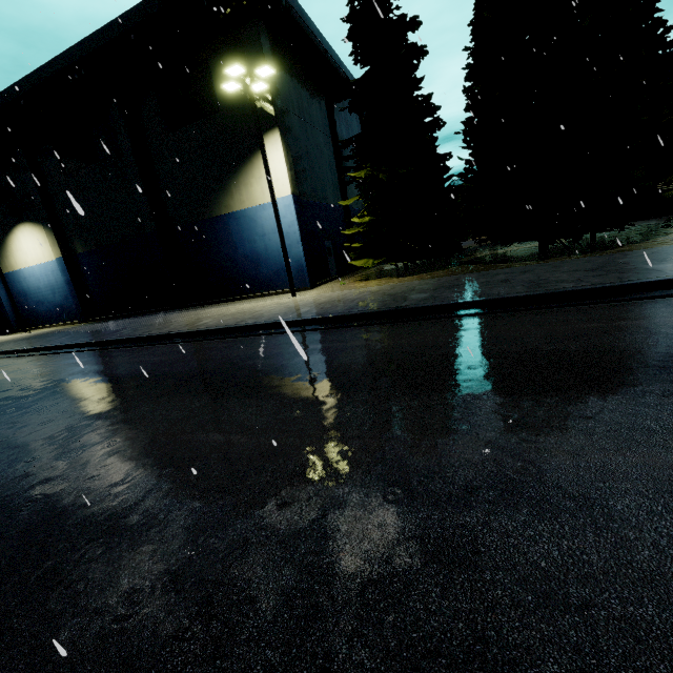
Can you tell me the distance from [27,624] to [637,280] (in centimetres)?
1012

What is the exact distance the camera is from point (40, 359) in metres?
13.4

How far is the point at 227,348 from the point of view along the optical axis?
30.1 ft

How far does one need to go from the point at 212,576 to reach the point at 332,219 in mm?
24874

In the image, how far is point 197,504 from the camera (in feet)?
10.3

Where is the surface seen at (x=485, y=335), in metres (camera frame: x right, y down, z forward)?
(2.77, -0.01, 6.27)

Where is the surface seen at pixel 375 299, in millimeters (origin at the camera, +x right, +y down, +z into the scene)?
(1289, -1220, 11000)

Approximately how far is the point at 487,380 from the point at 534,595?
9.59 feet

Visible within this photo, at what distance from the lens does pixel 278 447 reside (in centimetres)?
383

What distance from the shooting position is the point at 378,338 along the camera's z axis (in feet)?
24.5

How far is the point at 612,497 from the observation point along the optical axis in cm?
238

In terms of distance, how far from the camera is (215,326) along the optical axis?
38.0 feet

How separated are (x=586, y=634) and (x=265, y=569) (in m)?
1.85

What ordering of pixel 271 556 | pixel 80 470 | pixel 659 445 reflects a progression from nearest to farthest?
pixel 271 556, pixel 659 445, pixel 80 470

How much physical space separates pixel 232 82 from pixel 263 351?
44.8ft

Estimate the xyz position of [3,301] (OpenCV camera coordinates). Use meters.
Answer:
(-29.73, -3.15, 30.06)

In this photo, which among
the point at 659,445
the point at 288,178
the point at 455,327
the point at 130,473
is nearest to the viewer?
the point at 659,445

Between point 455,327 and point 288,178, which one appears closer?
point 455,327

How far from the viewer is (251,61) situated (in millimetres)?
16828

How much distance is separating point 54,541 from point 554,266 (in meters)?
12.9

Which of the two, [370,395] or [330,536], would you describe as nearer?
[330,536]

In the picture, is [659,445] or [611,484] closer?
[611,484]

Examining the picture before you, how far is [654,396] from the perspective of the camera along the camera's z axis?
3.45 metres
